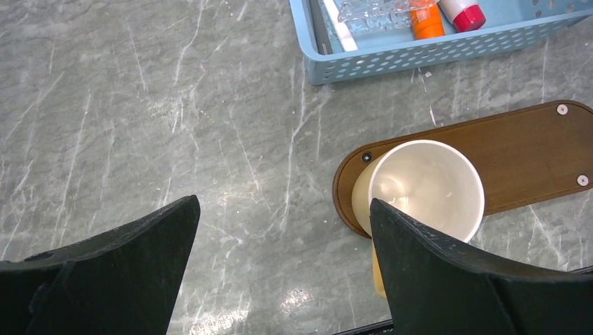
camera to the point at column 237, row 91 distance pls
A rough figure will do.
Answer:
340 mm
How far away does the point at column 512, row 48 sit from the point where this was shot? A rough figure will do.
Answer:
343 mm
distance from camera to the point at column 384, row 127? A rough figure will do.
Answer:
343 mm
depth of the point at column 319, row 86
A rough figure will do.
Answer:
345 mm
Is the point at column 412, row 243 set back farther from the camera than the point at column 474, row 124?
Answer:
no
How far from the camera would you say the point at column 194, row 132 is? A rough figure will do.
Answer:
334 mm
